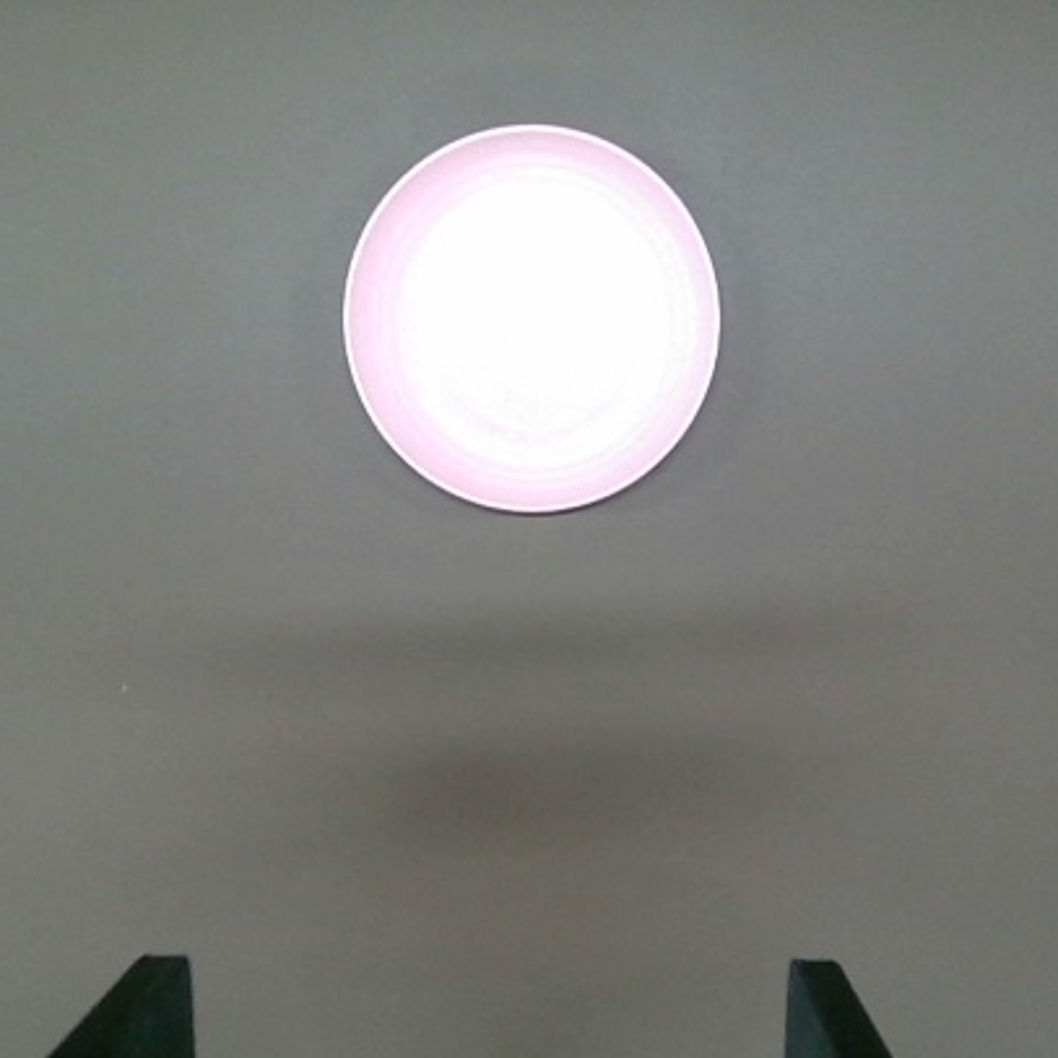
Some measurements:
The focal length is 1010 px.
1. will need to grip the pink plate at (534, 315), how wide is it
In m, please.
0.197
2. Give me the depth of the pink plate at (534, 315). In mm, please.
543
